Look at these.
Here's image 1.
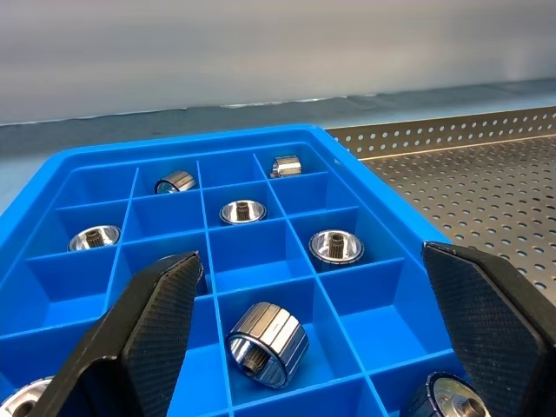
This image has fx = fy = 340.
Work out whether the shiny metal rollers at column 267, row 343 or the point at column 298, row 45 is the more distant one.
the point at column 298, row 45
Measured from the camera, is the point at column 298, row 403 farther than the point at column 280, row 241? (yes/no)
no
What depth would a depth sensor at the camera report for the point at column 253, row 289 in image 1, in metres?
approx. 0.19 metres
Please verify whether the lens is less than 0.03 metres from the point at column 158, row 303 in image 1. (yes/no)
no
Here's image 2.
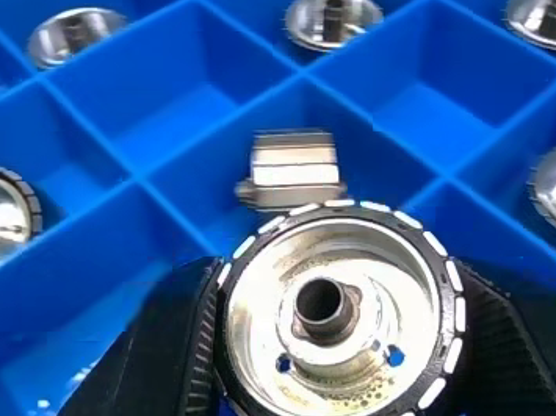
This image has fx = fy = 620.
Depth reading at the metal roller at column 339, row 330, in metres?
approx. 0.08 metres
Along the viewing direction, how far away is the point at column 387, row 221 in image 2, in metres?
approx. 0.09 metres
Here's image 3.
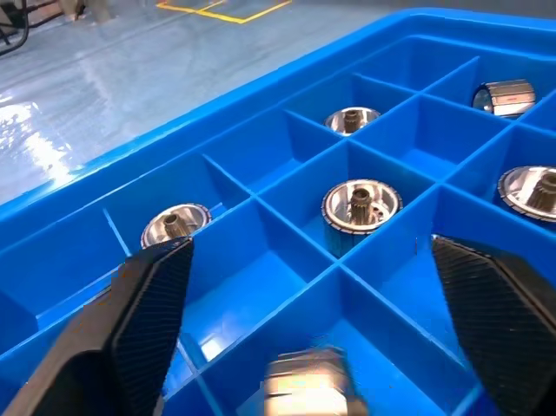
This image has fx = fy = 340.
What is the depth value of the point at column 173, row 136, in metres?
approx. 0.17 metres
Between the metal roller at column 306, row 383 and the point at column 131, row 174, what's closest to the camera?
the metal roller at column 306, row 383
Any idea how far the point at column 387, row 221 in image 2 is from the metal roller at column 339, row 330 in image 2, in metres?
approx. 0.02 metres
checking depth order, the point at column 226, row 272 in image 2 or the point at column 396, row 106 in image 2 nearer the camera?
the point at column 226, row 272 in image 2
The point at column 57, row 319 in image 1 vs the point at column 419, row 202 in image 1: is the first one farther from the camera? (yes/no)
no
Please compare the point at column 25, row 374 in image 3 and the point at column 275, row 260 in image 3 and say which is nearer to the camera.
the point at column 25, row 374 in image 3
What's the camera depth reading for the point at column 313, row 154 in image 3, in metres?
approx. 0.20 metres
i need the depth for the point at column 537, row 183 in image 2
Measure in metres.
approx. 0.17 metres
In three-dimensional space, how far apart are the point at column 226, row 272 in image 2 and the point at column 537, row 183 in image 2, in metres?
approx. 0.11 metres
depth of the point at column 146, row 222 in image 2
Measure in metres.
approx. 0.17 metres
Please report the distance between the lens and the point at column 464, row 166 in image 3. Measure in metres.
approx. 0.15 metres
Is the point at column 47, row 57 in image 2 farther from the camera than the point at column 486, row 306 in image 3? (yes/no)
yes
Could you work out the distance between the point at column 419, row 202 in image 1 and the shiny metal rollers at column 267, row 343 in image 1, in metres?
approx. 0.29 metres
